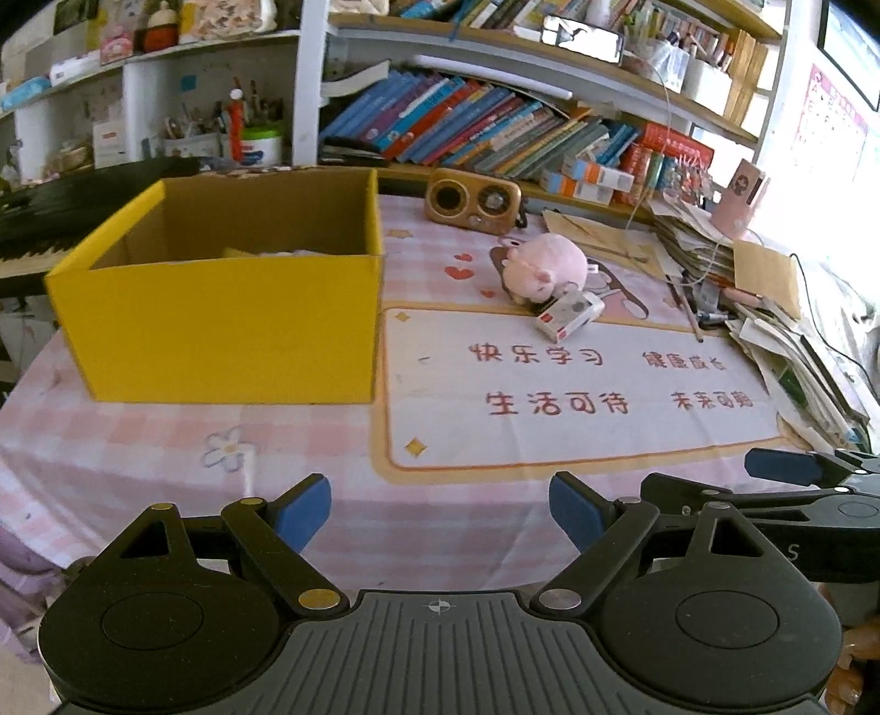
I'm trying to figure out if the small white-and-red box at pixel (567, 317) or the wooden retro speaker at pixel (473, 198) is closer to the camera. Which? The small white-and-red box
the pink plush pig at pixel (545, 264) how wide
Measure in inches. Approximately 2.5 inches
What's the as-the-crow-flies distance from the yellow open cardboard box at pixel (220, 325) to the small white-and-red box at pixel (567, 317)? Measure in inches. Approximately 12.0 inches
